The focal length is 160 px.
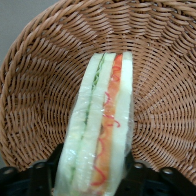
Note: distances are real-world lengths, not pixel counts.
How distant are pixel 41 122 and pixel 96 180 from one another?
138mm

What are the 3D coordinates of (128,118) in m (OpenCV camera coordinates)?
(0.028, 0.019, 0.140)

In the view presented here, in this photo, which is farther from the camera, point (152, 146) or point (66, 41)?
point (152, 146)

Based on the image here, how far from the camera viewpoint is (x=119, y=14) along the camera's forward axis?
0.17m

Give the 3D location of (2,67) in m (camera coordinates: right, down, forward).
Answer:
(-0.100, -0.032, 0.171)

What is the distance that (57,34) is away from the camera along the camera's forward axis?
17.3cm

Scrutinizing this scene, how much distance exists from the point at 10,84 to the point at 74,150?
0.369 ft

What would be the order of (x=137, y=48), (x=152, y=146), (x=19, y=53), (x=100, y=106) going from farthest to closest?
(x=152, y=146)
(x=137, y=48)
(x=19, y=53)
(x=100, y=106)

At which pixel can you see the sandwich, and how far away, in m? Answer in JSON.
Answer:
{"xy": [100, 123], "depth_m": 0.134}

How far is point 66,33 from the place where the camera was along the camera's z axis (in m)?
0.18

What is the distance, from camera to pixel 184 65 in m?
0.19

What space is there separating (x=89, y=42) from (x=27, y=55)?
73 mm

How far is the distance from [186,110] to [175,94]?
2.7cm

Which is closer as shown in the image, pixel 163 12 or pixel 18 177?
pixel 18 177

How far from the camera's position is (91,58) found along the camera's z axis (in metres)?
0.18

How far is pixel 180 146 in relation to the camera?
21.4 cm

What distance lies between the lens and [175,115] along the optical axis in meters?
0.20

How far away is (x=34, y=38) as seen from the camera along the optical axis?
162mm

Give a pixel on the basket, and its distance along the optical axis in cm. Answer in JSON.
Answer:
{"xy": [170, 81], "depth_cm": 19.5}
